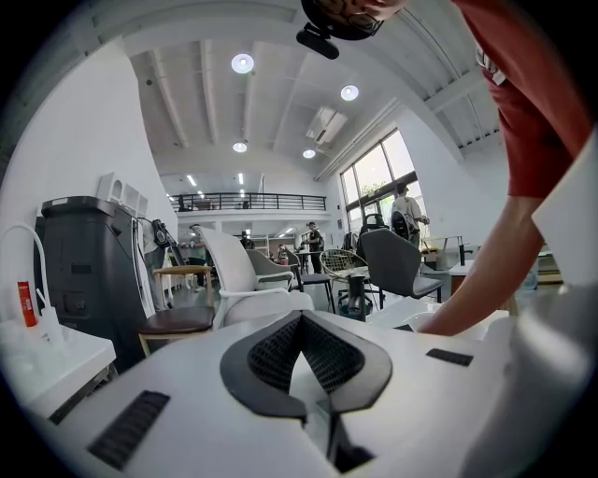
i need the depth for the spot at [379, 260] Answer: It's 83.2 centimeters away.
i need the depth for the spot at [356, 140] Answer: It's 400.7 centimeters away.
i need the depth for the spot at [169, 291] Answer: It's 234.1 centimeters away.
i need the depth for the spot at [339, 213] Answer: It's 607.8 centimeters away.
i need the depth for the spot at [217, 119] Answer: It's 369.9 centimeters away.
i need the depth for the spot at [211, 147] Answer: It's 460.4 centimeters away.
